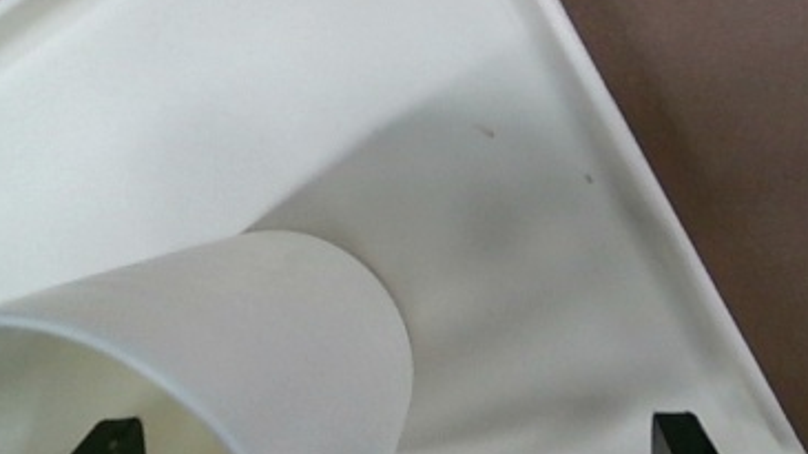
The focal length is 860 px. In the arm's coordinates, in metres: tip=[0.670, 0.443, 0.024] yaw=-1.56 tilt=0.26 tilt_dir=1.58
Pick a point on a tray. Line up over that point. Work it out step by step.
Tray: at (295, 25)
Going straight down, the gripper lands at: (398, 428)
Error right in the picture: about -0.029 m
Error up in the picture: about 0.076 m
Picture right, in the arm's axes = (cos(yaw), sin(yaw)) = (cos(-1.56), sin(-1.56)) = (0.011, -1.000)
Picture up, in the arm's axes = (-sin(yaw), cos(yaw)) = (1.000, 0.011)
Move = error right * picture right + error up * picture up = -0.029 * (0.011, -1.000) + 0.076 * (1.000, 0.011) = (0.076, 0.030) m
New position = tip + move = (0.670, 0.443) + (0.076, 0.030) = (0.746, 0.473) m
Length of the move = sqrt(0.076^2 + 0.030^2) = 0.082 m
Lined up already (within 0.02 m)? 0.082 >= 0.02, so no
